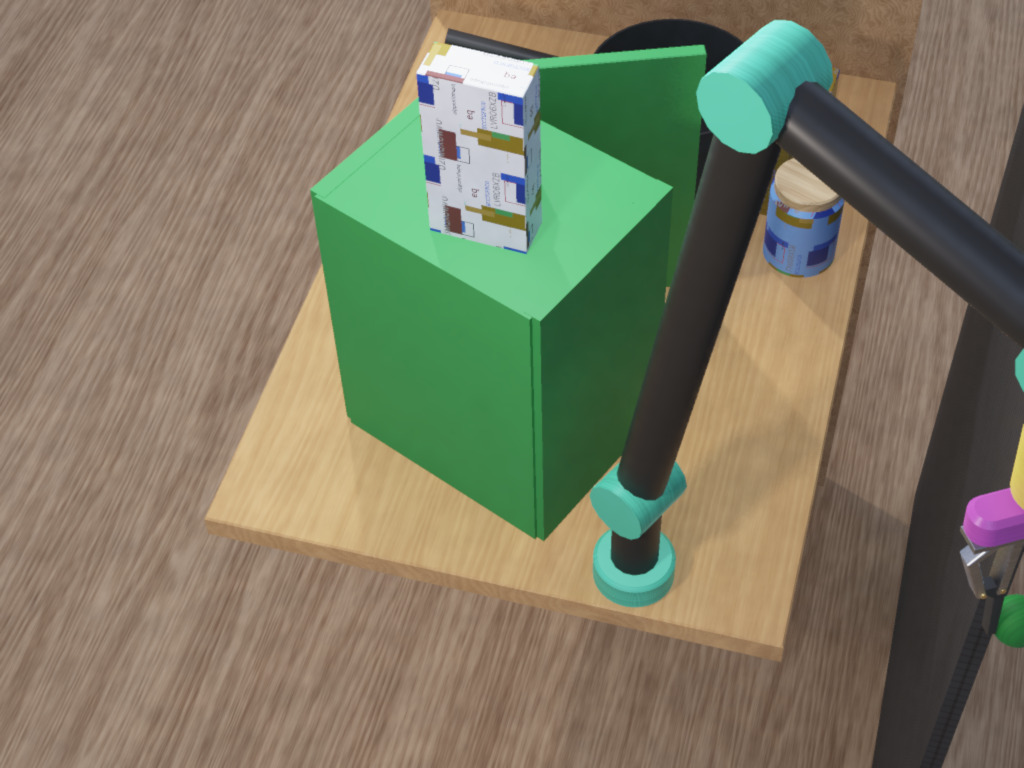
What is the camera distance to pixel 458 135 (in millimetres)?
1418

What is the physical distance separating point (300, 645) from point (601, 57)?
4.175 feet

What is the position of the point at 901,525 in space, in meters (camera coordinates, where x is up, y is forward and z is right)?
(-0.224, 2.742, 0.617)

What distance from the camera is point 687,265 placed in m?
1.269

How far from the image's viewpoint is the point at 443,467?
1747mm

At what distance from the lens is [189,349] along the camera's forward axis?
3.003m

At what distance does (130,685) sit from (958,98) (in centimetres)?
190.8

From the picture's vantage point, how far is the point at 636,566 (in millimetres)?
1639

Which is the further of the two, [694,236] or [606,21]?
[606,21]

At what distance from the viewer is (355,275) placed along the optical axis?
5.254 ft

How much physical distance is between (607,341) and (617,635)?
1.116 m

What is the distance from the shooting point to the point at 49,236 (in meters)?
3.180

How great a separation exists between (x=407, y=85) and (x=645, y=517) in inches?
31.75

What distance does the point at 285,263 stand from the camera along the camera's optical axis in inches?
122.98

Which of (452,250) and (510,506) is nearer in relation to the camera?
(452,250)

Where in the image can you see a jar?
(801, 222)

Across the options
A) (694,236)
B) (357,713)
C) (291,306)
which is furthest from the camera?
(291,306)

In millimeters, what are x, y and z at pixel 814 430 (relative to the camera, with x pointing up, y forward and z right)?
(-48, 1796, 314)
